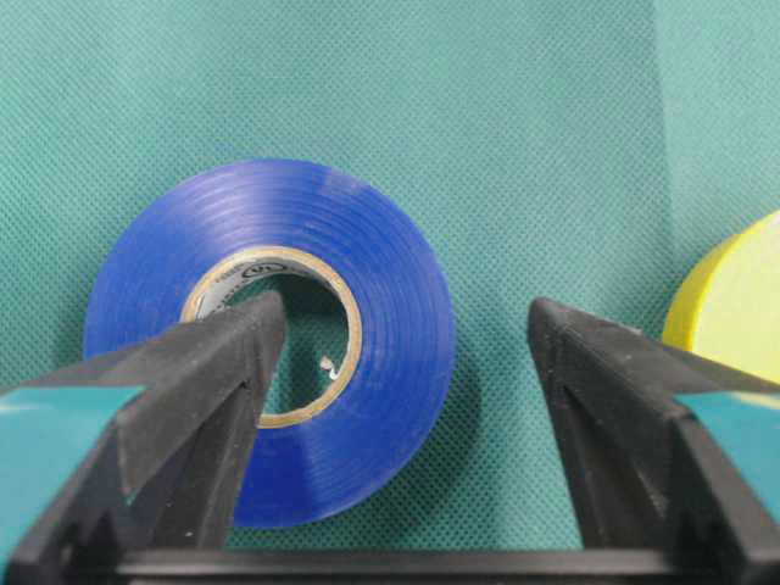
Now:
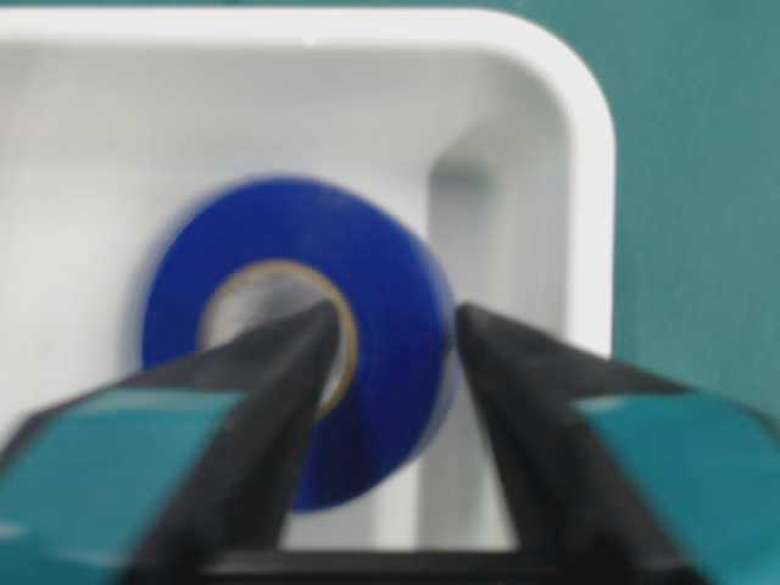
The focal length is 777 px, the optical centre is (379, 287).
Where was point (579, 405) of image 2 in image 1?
on the gripper
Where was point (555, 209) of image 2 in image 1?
out of view
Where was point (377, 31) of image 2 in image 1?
out of view
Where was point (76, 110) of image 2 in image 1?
out of view
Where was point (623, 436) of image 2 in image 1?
on the gripper
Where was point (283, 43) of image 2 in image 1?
out of view
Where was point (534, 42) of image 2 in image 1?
out of view
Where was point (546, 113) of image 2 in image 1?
out of view
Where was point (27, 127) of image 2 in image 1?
out of view
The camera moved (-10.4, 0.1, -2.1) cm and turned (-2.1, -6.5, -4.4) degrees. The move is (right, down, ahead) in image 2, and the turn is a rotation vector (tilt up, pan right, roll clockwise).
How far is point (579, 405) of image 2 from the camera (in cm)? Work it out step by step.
Match in image 1: it moves with the camera, so can't triangulate
Estimated depth ≈ 11.0 cm
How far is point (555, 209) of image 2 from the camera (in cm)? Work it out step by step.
Match in image 1: out of view, so can't triangulate
Estimated depth ≈ 17.0 cm
